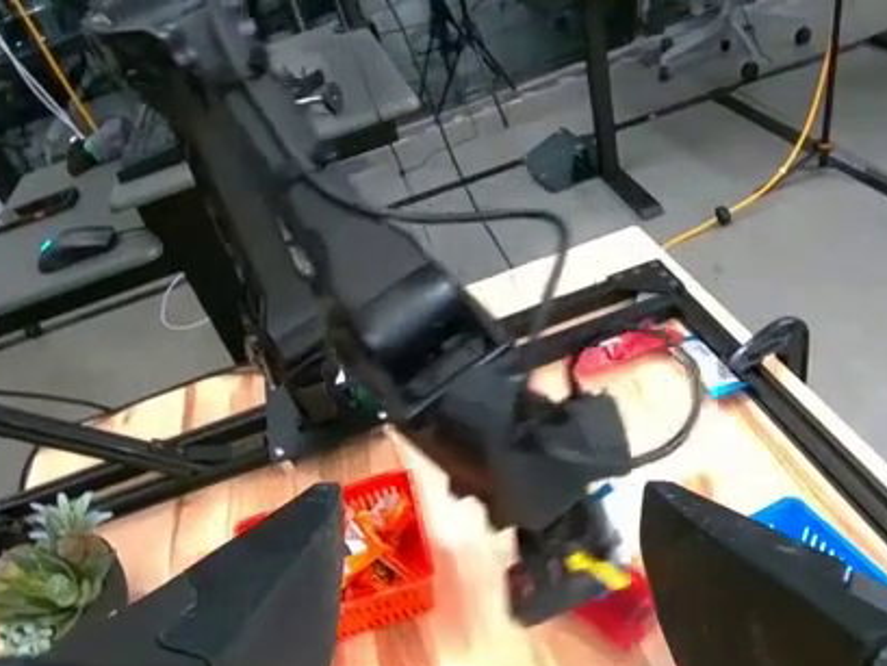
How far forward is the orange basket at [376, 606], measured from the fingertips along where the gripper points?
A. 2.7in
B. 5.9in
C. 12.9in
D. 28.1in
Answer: C. 12.9in
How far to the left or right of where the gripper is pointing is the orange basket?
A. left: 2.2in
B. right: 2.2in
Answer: A. left: 2.2in
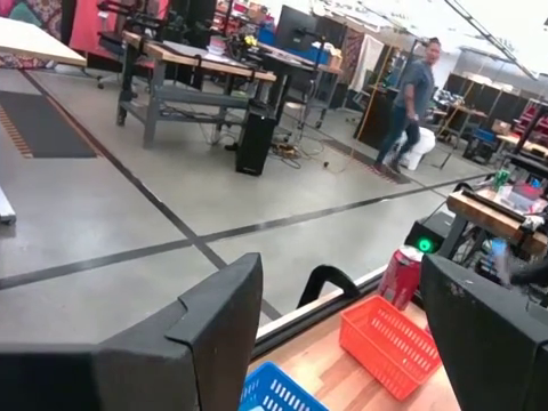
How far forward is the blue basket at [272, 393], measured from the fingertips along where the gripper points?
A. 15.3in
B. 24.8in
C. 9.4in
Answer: C. 9.4in
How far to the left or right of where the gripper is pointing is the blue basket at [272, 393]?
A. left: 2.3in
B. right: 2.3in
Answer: A. left: 2.3in
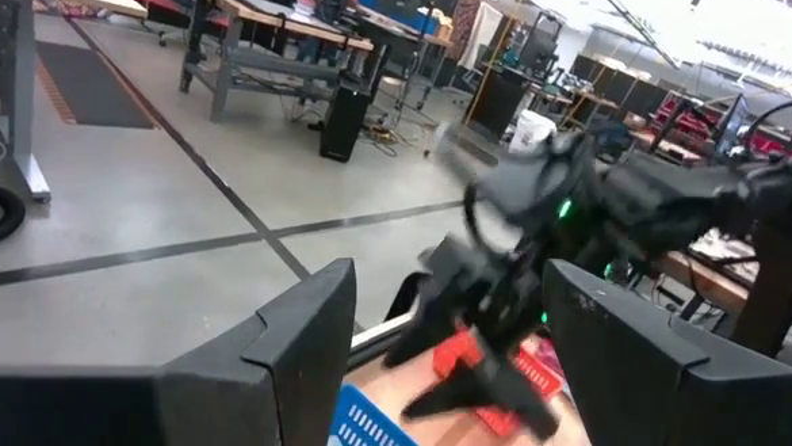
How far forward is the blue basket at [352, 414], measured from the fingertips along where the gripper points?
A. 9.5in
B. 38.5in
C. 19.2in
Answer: A. 9.5in
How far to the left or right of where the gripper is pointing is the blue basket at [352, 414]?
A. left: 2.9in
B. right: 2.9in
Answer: A. left: 2.9in
